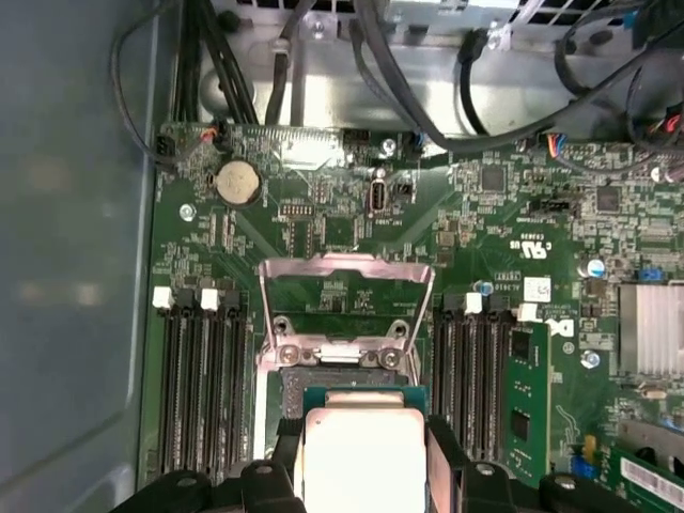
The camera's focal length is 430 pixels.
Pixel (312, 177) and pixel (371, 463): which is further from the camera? pixel (312, 177)
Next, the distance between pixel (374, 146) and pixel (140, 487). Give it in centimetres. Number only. 19.3
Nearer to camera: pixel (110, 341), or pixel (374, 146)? pixel (110, 341)
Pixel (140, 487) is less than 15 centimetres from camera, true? no
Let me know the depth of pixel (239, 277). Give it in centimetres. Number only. 19.9
